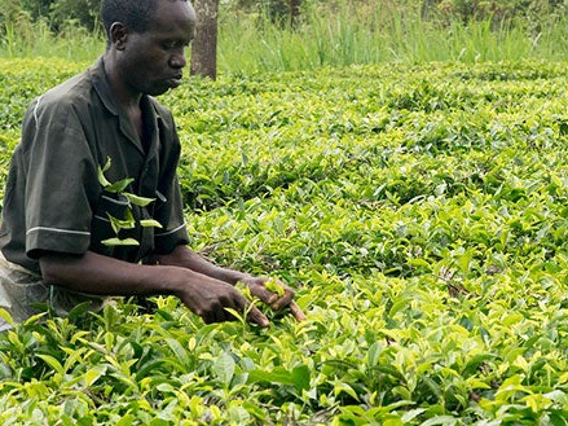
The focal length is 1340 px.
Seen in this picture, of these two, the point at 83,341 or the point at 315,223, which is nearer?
the point at 83,341

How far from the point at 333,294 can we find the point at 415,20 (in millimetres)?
11145

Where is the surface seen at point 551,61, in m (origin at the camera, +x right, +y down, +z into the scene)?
(2.62, -1.48, 12.95)

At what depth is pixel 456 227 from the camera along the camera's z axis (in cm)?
558

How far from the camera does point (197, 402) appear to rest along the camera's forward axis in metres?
3.13

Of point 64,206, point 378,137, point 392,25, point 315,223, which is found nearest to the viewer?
point 64,206

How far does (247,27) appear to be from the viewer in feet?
55.6

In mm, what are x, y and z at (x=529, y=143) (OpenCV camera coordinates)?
(1408, -400, 7591)

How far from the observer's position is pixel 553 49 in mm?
14236

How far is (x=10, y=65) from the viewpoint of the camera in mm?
15868

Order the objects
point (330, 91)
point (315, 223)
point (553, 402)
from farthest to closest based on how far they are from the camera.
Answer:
1. point (330, 91)
2. point (315, 223)
3. point (553, 402)

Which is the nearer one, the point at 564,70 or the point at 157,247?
the point at 157,247

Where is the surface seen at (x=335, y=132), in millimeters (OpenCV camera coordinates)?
(335, -518, 8612)

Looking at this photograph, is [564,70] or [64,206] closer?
[64,206]

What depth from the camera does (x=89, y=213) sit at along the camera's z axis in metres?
3.59

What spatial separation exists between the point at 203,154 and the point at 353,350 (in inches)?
177

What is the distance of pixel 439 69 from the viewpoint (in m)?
12.6

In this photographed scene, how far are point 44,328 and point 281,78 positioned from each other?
9570 millimetres

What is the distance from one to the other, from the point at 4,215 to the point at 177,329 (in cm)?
60

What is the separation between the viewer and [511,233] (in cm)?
539

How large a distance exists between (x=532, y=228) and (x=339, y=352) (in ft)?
7.50

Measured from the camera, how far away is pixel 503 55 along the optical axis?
45.6 feet

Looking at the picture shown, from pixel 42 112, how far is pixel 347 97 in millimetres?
6899
